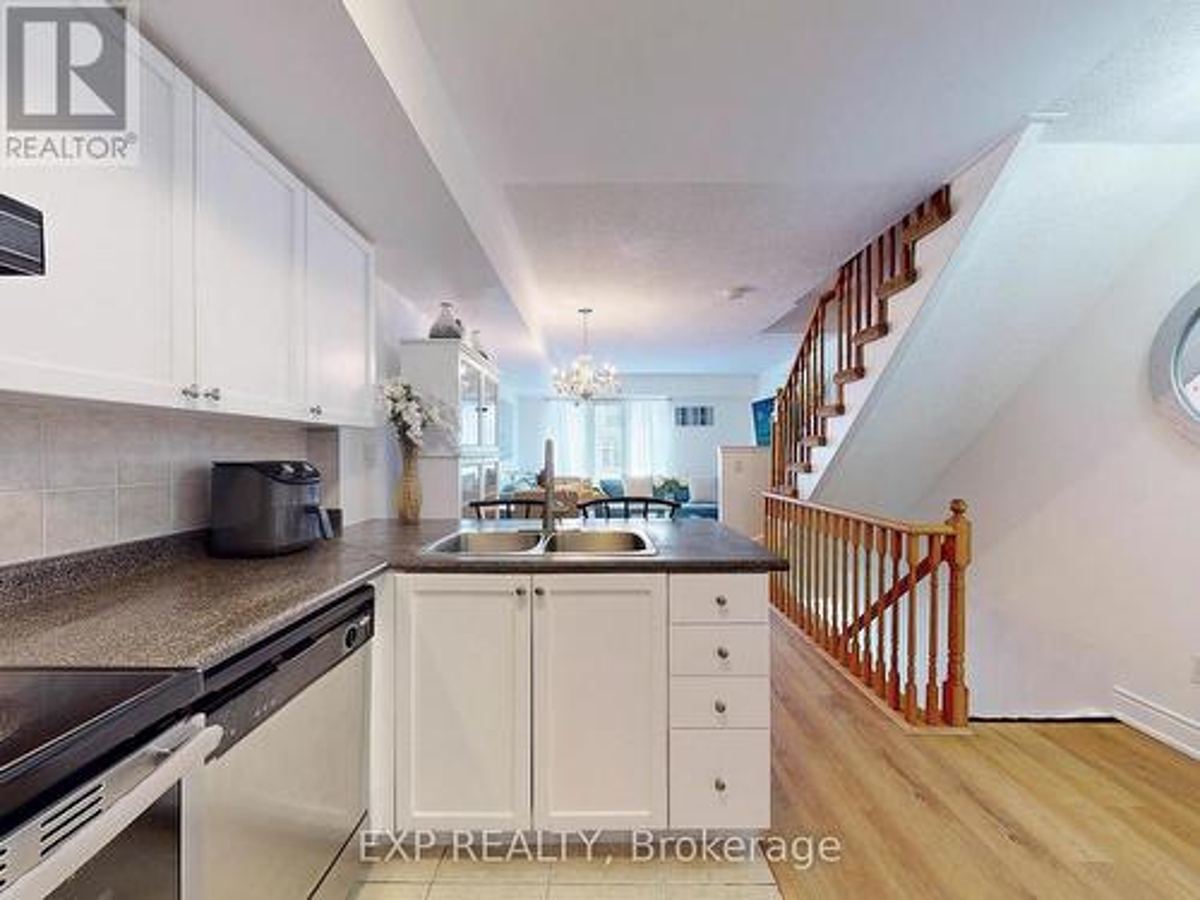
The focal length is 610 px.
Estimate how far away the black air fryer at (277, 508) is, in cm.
180.1
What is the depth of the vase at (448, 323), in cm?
322.3
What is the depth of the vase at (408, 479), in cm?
276.2
